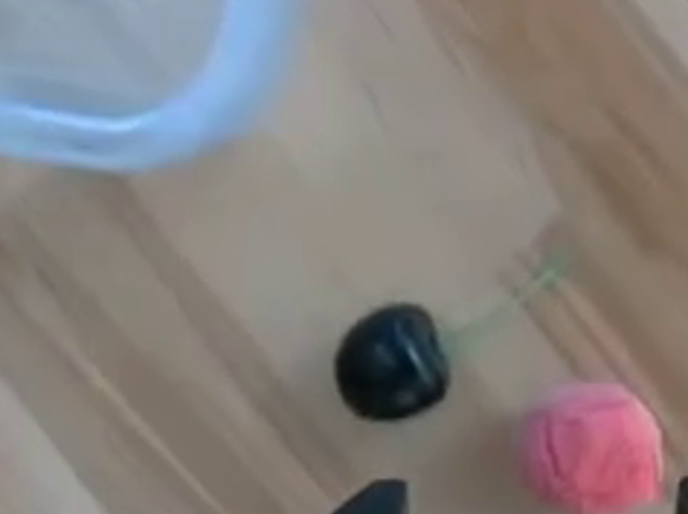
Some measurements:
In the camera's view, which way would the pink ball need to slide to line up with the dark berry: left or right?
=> left
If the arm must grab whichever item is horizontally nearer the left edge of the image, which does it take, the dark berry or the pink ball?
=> the dark berry
